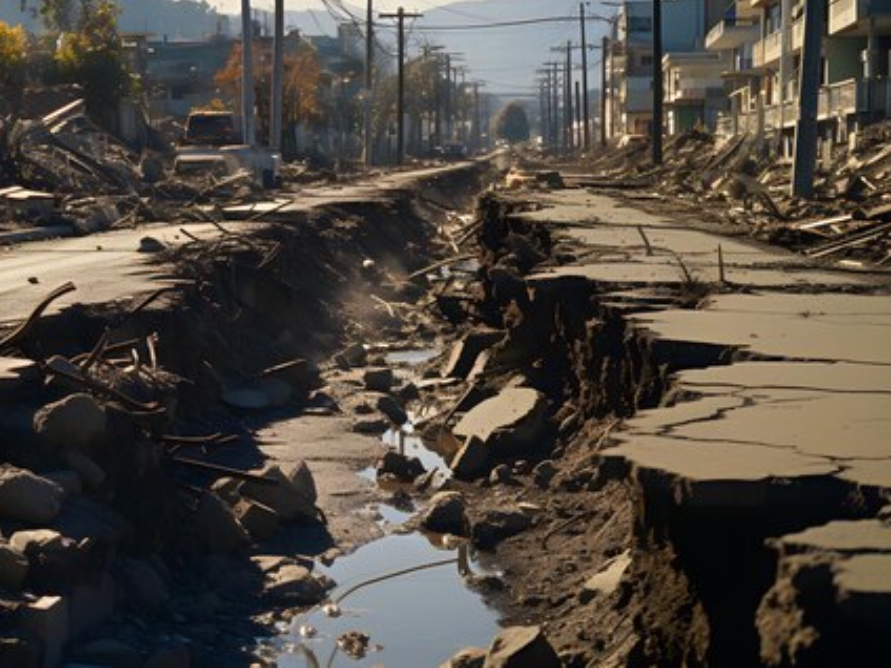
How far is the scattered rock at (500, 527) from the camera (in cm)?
1087.1
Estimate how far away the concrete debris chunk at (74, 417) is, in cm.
909.4
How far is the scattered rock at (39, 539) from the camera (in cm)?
773.8
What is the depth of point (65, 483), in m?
8.680
